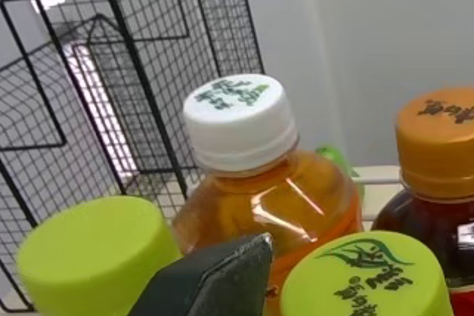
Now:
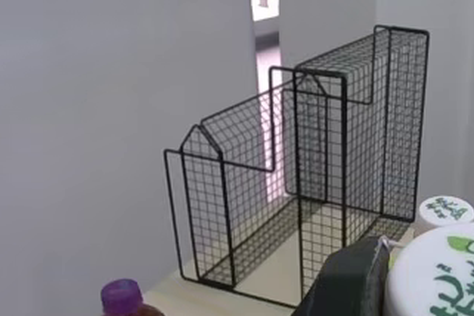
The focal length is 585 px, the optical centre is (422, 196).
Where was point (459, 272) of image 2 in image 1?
moved
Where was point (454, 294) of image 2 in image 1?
moved
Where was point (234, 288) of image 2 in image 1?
hidden
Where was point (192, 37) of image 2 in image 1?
out of view
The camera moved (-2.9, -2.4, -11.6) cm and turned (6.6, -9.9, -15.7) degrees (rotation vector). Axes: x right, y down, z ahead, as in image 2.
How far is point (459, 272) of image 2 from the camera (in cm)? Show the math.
In image 1: it moved, so can't triangulate
Depth ≈ 8.4 cm
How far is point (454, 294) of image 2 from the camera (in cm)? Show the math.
In image 1: it moved, so can't triangulate
Depth ≈ 8.0 cm
